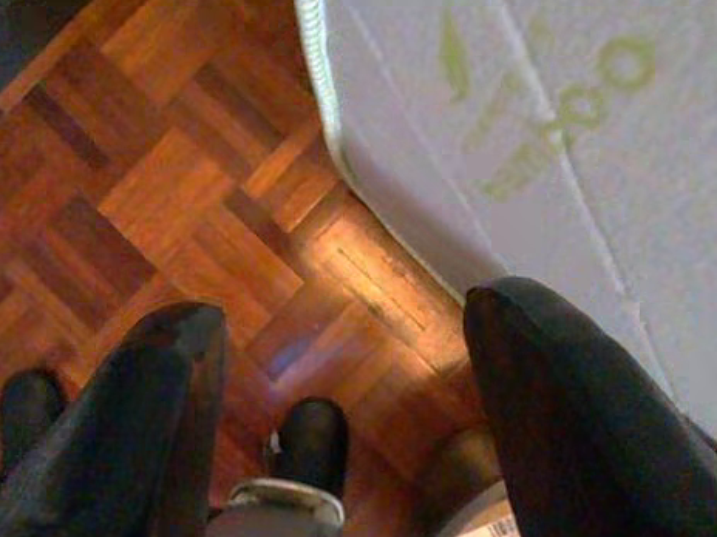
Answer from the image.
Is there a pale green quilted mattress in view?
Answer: Yep
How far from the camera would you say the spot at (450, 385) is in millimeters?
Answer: Roughly 645 mm
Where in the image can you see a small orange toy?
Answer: Small orange toy not found
